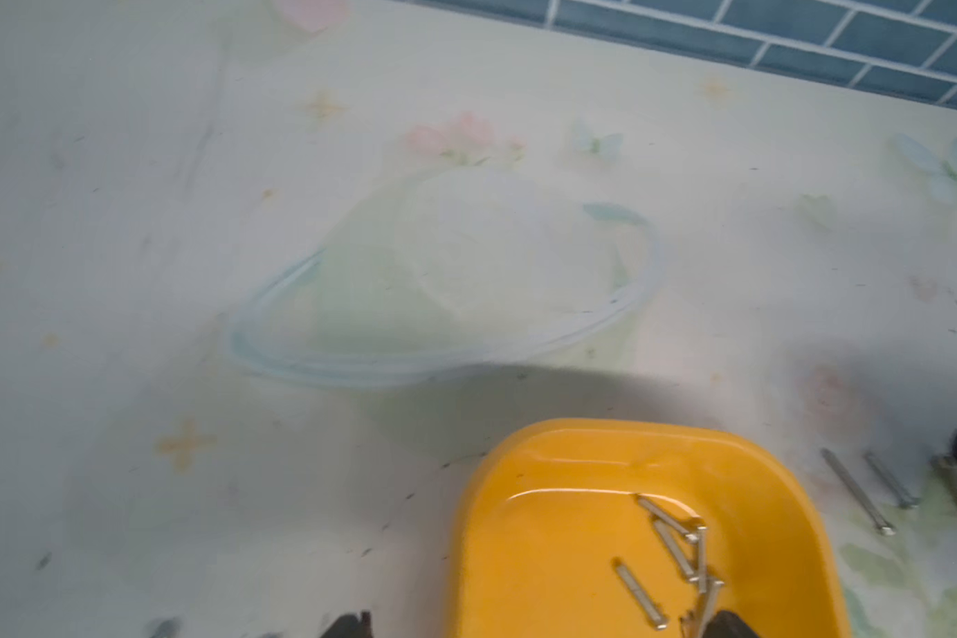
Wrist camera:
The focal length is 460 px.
How far is it, along the gripper's heading, from the fingertips to the screws at (677, 552)? [inches]
4.5 inches
Tell me the along-axis distance from the gripper's tips to the box at (550, 604). [inches]
3.5 inches
how far left-right is the box at (550, 604) relative to the hand
[inches]
right 0.3 inches
